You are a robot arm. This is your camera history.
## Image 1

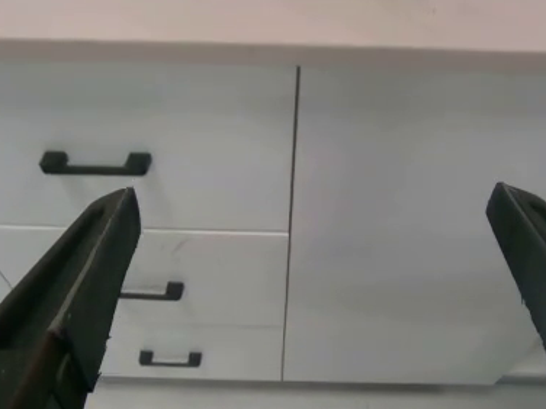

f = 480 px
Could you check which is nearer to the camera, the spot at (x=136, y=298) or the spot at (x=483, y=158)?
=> the spot at (x=483, y=158)
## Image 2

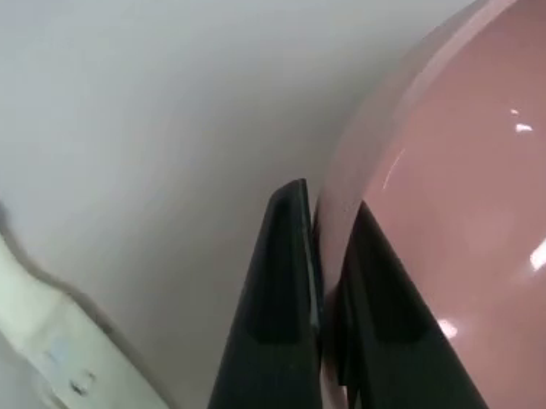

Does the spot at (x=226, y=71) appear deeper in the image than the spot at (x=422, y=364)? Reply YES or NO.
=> YES
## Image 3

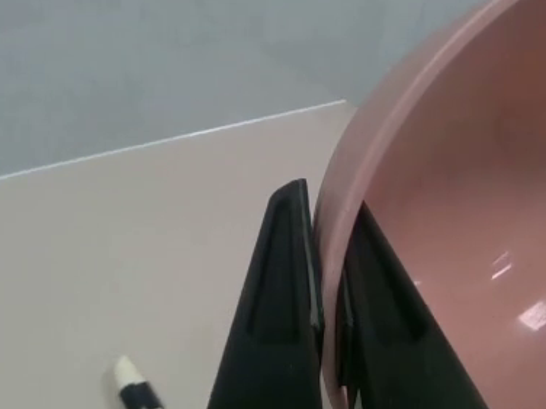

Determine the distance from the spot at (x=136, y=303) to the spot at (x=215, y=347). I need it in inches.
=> roughly 3.4 inches
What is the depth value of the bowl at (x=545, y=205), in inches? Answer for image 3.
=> roughly 6.0 inches
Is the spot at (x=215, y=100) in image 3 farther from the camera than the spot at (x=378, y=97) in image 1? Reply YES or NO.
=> YES
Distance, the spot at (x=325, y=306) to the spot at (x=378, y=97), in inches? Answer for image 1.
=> roughly 13.5 inches
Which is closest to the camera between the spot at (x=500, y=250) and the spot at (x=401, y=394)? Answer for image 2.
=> the spot at (x=401, y=394)
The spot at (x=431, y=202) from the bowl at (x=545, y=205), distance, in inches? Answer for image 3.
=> roughly 1.6 inches
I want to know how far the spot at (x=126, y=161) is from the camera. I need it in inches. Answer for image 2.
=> roughly 7.4 inches
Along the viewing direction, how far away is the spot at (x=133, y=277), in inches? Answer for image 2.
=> roughly 6.8 inches
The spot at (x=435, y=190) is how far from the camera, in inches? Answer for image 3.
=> roughly 5.6 inches
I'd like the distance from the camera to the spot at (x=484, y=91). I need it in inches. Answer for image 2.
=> roughly 5.3 inches
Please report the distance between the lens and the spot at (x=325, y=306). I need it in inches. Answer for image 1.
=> roughly 25.4 inches
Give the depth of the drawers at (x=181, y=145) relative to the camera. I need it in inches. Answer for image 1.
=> roughly 16.9 inches
